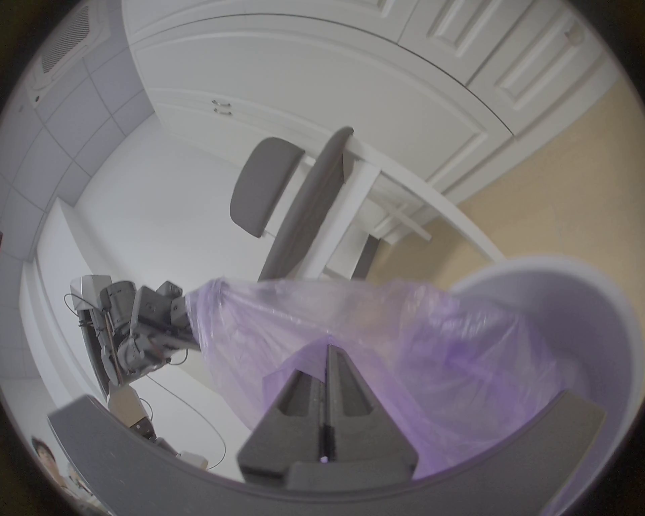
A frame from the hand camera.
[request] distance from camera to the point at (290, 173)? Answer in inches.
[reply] About 24 in.
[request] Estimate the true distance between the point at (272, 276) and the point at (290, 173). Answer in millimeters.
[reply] 459 mm
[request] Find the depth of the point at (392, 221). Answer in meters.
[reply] Around 0.80 m.
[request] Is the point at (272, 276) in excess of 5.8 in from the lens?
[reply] Yes.
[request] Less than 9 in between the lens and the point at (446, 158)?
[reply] No.
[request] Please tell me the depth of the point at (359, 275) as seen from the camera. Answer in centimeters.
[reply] That's 113 cm.
